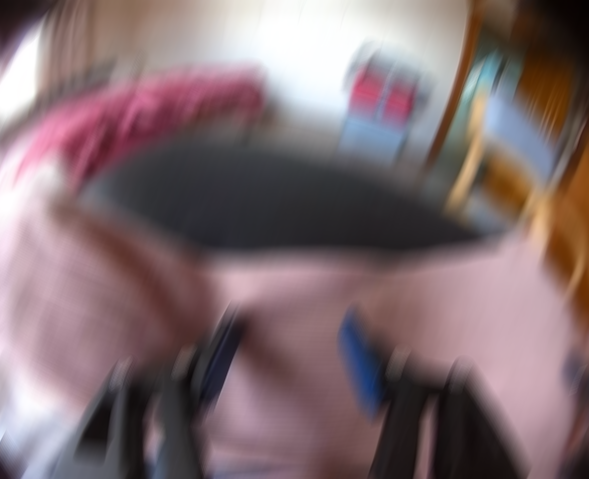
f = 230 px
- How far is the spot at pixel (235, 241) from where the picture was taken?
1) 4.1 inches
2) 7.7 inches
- 2) 7.7 inches
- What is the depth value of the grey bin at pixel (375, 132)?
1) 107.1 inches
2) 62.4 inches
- 2) 62.4 inches
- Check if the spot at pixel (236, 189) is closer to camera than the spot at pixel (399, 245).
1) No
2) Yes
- 1) No
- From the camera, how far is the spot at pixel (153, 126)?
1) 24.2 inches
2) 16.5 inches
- 1) 24.2 inches
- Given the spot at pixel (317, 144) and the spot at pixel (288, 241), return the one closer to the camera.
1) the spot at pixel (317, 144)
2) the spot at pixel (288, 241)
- 2) the spot at pixel (288, 241)
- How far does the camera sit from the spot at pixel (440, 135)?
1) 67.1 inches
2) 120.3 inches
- 1) 67.1 inches
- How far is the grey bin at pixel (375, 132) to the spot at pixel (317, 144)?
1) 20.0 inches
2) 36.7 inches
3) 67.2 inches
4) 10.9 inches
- 1) 20.0 inches
